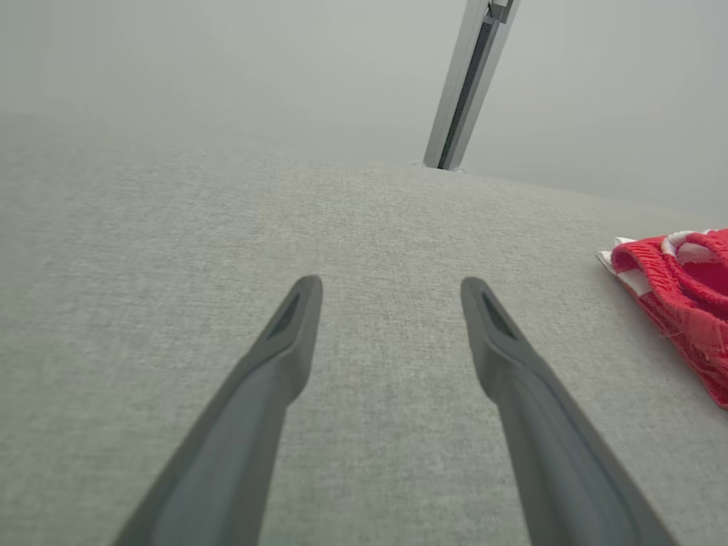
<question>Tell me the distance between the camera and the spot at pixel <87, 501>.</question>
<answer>0.107 m</answer>
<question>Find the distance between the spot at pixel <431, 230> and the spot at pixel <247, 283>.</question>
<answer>0.116 m</answer>
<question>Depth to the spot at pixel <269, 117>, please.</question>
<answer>0.566 m</answer>
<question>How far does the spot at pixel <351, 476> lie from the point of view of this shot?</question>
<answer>0.118 m</answer>
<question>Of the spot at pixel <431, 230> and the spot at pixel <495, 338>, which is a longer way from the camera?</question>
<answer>the spot at pixel <431, 230></answer>
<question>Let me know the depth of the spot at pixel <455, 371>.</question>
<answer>0.150 m</answer>
